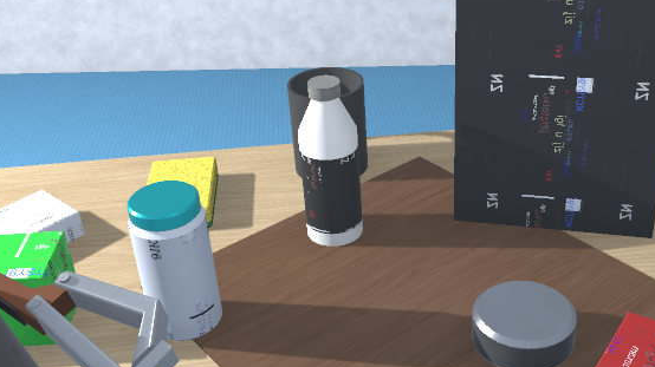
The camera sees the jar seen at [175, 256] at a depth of 28 inches.
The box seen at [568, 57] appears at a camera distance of 30 inches.
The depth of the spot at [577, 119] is 31 inches.
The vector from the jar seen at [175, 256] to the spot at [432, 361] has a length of 9 inches.
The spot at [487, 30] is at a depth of 30 inches.
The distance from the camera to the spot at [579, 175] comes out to 32 inches.
